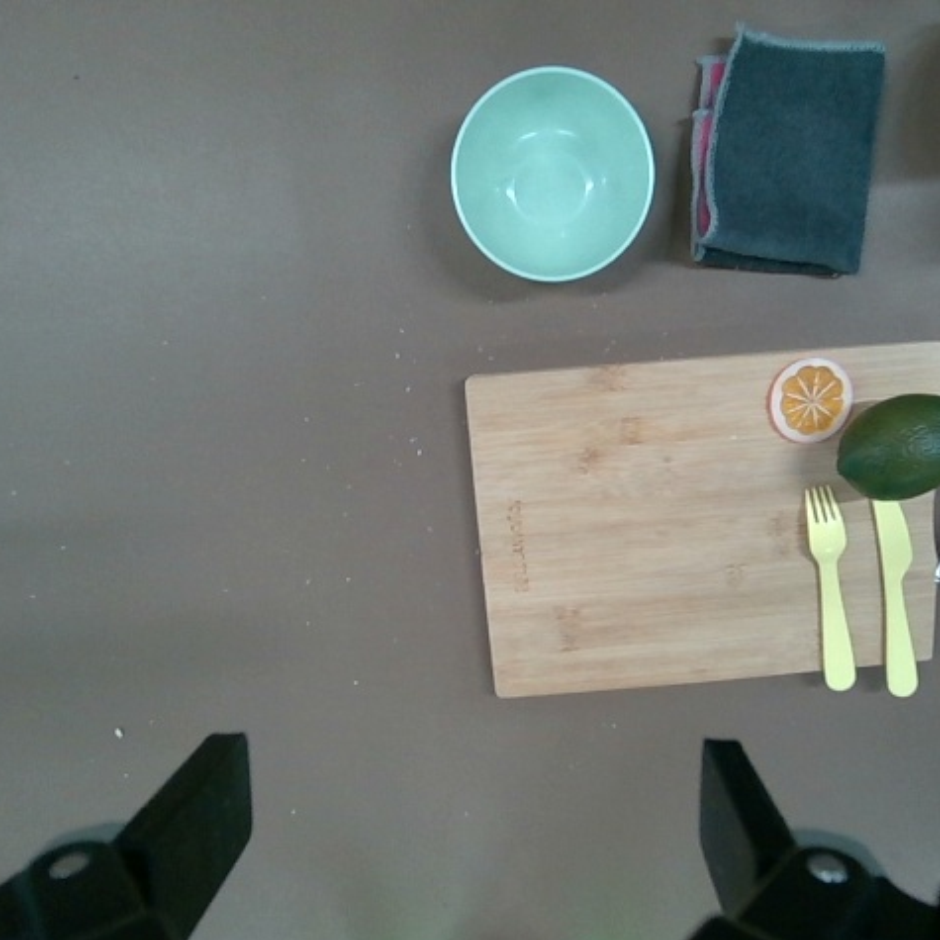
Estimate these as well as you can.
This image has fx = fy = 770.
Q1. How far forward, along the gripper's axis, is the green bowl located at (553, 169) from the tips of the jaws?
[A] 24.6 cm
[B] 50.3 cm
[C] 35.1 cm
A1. [C]

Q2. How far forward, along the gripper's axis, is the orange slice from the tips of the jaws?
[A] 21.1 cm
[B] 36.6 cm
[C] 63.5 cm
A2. [B]

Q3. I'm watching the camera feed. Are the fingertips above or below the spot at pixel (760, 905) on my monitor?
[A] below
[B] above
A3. [B]

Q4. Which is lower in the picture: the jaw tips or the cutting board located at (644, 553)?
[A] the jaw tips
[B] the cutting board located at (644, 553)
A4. [A]

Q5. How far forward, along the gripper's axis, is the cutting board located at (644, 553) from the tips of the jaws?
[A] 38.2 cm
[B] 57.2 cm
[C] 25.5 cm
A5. [A]

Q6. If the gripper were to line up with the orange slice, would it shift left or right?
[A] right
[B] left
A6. [A]

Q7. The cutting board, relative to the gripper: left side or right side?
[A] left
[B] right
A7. [B]

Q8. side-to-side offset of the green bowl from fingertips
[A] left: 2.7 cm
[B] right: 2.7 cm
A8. [B]

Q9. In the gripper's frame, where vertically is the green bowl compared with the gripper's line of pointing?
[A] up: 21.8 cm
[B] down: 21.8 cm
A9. [A]

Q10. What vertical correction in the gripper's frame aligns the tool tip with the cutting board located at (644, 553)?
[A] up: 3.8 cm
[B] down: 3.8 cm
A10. [B]

